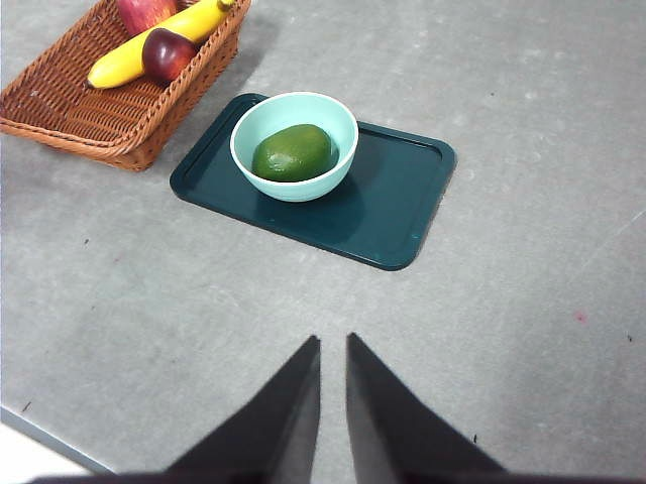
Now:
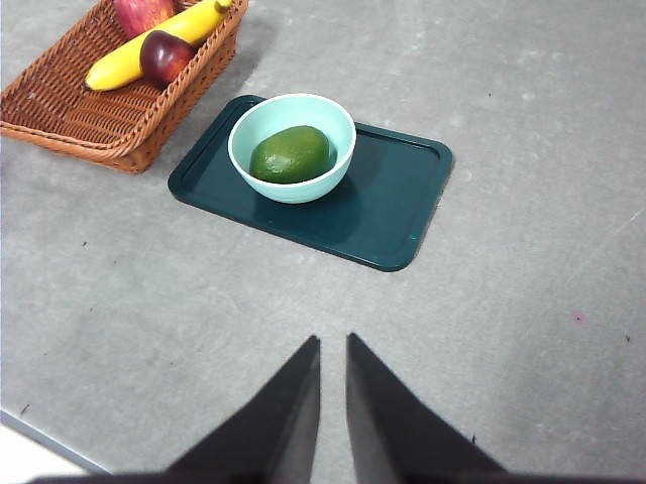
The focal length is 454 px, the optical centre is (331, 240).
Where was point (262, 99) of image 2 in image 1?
[264, 97]
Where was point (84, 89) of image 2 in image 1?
[86, 86]
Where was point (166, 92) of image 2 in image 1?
[168, 90]
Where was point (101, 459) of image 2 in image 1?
[103, 457]
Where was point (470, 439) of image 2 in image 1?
[472, 438]
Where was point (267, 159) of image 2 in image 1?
[269, 158]
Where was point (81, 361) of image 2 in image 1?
[82, 359]
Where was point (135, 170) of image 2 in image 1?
[137, 168]
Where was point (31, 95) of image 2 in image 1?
[33, 92]
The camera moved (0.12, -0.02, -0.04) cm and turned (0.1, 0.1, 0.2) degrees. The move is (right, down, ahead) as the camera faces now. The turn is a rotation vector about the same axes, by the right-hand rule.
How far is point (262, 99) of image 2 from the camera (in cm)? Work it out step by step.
Same point in image 1: (264, 97)
Lens distortion: small
With the camera's turn undone = (264, 97) rotated by (-0.1, -0.1, -0.2) degrees = (263, 98)
Parallax in x = 263 - 262 = 1 px, too small to triangulate
Estimated depth: about 54.4 cm
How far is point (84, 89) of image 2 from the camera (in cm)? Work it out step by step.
Same point in image 1: (86, 86)
Lens distortion: small
With the camera's turn undone = (86, 86) rotated by (-0.1, -0.1, -0.2) degrees = (85, 88)
Parallax in x = 85 - 84 = 1 px, too small to triangulate
Estimated depth: about 56.3 cm
